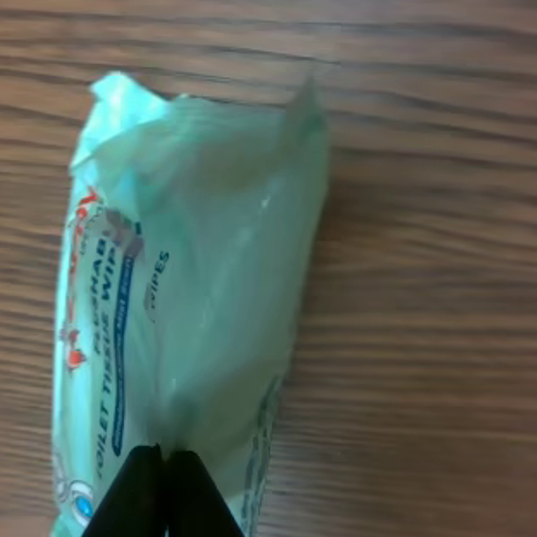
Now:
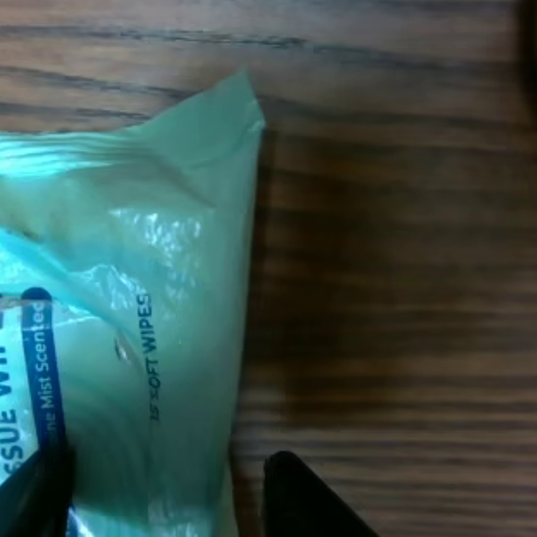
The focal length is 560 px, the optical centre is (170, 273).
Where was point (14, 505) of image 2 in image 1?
on the gripper
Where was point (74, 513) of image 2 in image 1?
moved
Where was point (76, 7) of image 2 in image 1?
[436, 53]
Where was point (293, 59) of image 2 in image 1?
out of view
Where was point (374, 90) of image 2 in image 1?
out of view
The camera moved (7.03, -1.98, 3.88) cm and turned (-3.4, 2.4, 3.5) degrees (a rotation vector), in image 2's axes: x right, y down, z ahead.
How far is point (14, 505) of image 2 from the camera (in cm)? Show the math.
In image 1: it moves with the camera, so can't triangulate
Depth ≈ 7.2 cm
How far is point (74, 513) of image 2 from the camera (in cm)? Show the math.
In image 1: it moved, so can't triangulate
Depth ≈ 9.2 cm
